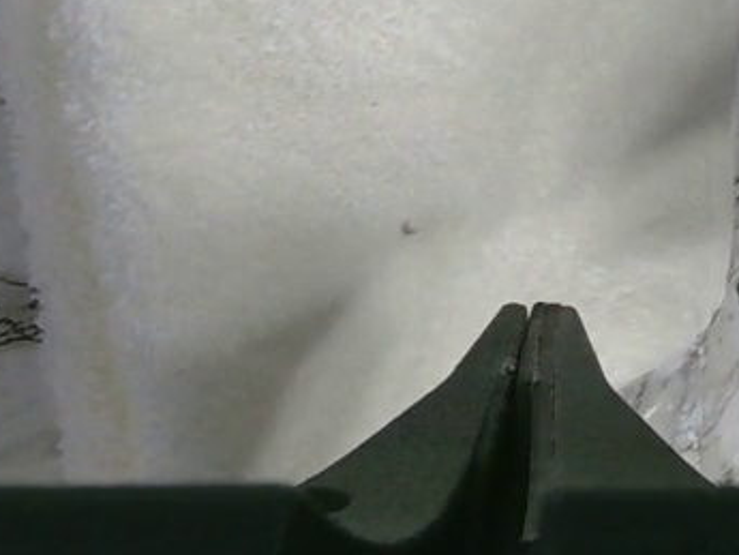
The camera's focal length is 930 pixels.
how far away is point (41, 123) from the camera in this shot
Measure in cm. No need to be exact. 13 centimeters
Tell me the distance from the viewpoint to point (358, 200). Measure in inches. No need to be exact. 6 inches
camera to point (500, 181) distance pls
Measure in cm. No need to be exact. 18 centimeters
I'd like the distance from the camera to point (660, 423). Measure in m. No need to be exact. 0.28 meters
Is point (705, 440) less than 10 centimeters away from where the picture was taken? No
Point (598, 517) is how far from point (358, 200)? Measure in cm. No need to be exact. 13 centimeters
